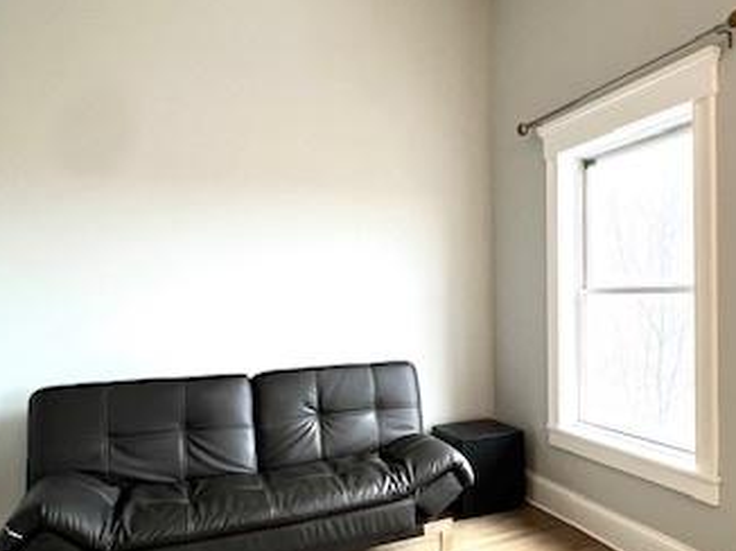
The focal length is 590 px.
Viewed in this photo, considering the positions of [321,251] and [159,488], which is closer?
[159,488]

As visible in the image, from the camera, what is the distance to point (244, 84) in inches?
136

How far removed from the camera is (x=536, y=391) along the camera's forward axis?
10.9ft

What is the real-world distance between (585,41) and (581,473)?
2.22 m

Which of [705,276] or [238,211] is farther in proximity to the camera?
[238,211]

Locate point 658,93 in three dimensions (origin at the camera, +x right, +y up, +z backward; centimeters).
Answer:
(125, 78, -239)

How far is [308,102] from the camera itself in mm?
3534

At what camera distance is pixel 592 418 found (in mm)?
3021

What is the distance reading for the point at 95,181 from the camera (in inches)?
128

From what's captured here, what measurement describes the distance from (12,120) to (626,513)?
3429 millimetres

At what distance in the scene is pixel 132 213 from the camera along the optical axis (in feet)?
10.8

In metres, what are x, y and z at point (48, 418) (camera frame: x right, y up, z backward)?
(-1.35, -0.64, -2.86)

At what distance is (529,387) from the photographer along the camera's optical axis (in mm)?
3387

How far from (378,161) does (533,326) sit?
1352 millimetres

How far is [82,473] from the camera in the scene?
2778 mm

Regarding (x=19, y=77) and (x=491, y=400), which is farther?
(x=491, y=400)

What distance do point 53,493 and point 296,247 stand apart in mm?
1646

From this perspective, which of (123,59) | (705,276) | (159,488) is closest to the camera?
(705,276)

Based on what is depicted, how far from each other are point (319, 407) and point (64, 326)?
1272 mm

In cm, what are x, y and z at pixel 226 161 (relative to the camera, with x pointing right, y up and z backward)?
(-71, 59, -341)

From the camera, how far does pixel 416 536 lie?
8.49 ft

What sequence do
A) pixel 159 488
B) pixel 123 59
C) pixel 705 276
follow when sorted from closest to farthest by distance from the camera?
pixel 705 276, pixel 159 488, pixel 123 59

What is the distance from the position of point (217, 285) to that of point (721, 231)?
2.50 m
